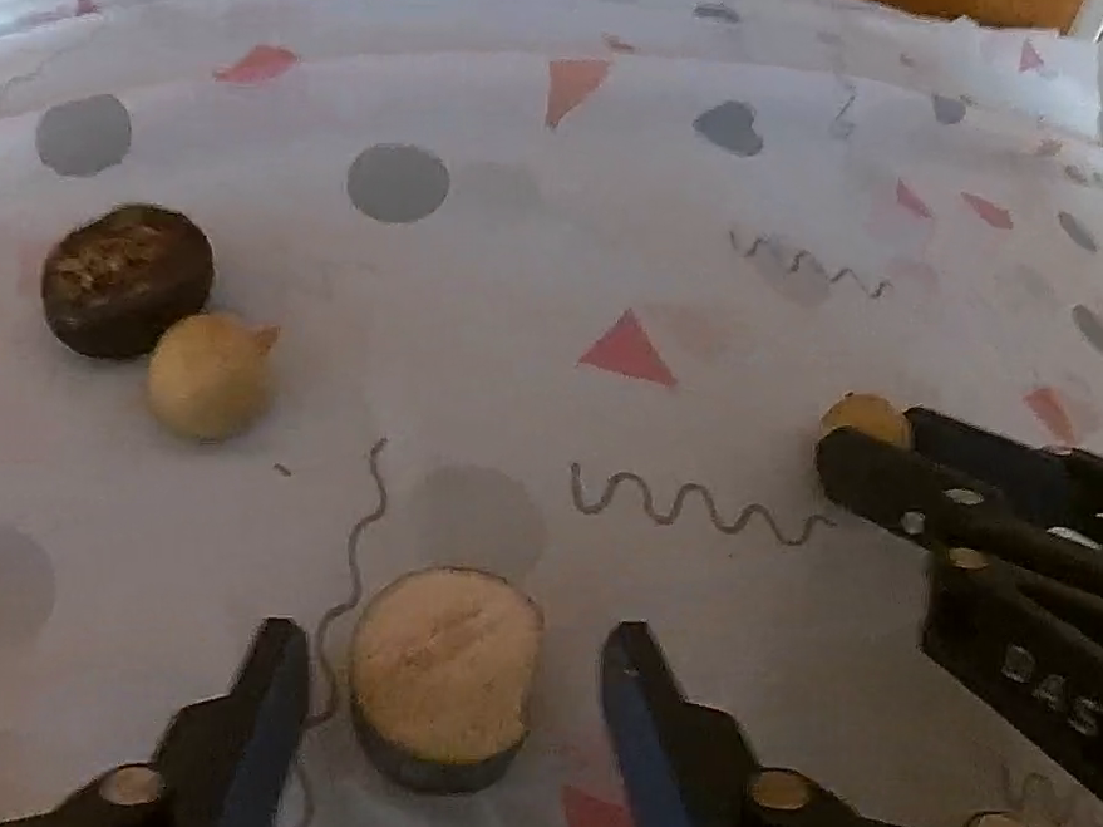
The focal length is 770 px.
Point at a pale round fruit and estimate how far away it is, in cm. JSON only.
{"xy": [212, 377], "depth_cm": 15.3}
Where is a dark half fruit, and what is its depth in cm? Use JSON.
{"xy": [128, 279], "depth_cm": 16.4}
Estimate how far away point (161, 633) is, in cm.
13.4
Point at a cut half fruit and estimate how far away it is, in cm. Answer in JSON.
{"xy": [444, 689], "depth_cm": 11.3}
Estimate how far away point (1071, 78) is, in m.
0.38
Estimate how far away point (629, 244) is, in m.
0.23
